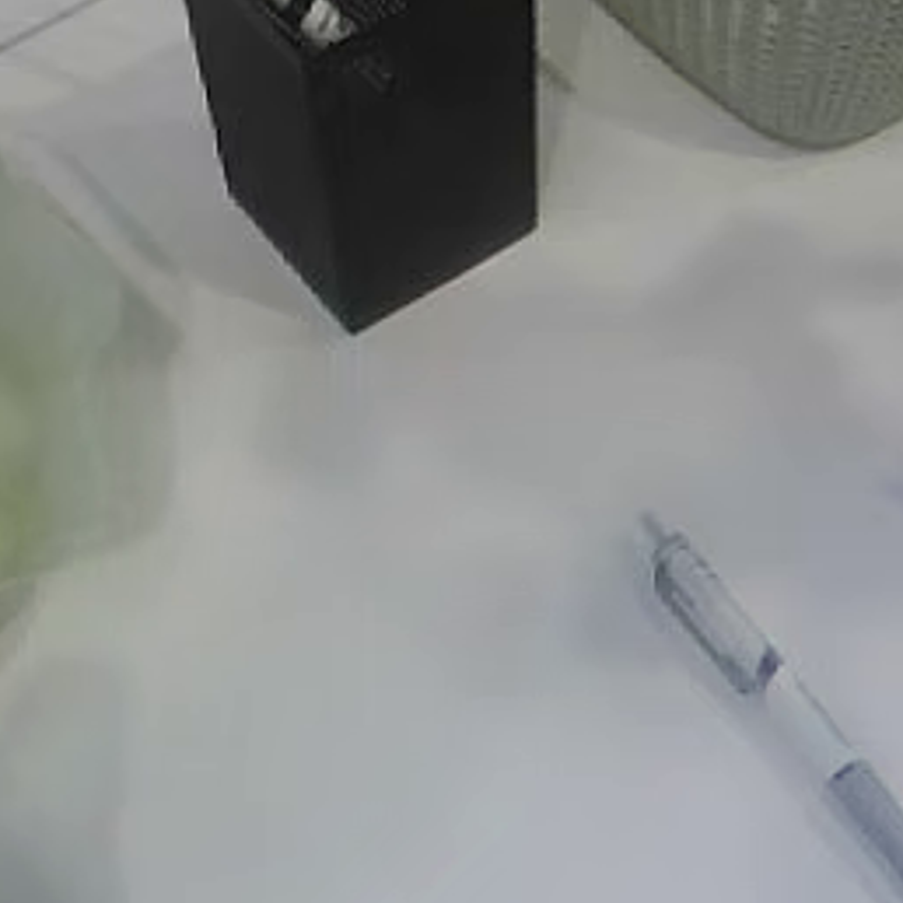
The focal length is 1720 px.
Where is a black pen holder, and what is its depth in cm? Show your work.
Location: (376, 152)
Opposite edges: (215, 119), (533, 119)
Span in the image = 533 - 215 = 318 px
True span ≈ 9.4 cm
Depth = focal length · true span / span in the image = 1720 · 9.4 / 318 = 50.8 cm
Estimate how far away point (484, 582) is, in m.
0.49
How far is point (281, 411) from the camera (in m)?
0.52
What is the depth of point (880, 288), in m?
0.53
